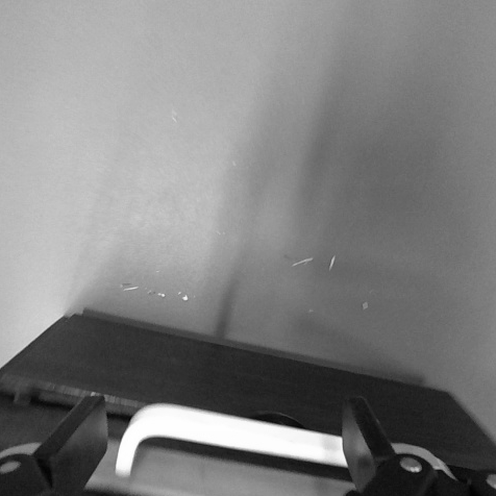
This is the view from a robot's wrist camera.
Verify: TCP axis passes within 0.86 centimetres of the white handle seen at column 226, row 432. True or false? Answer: False
